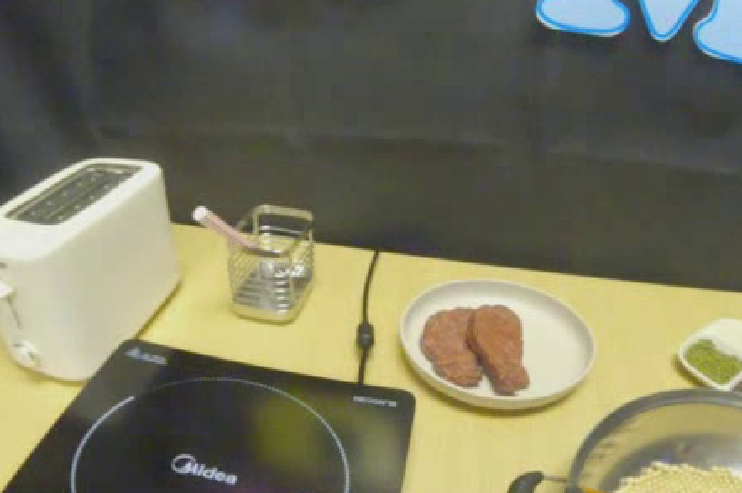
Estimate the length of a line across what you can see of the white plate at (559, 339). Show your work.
Actual size ≈ 21.7 cm
Edges: (403, 313), (584, 374)
Size in the image = √((584 - 403)² + (374 - 313)²) = 191 px
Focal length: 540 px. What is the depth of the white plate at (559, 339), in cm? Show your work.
Depth = focal length · actual size / size in the image = 540 · 21.7 / 191 = 61.4 cm
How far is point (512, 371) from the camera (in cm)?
52.6
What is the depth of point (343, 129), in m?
0.704
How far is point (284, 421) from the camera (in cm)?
38.8
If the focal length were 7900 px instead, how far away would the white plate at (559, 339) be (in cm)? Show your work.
Depth = focal length · actual size / size in the image = 7900 · 21.7 / 191 = 897.5 cm
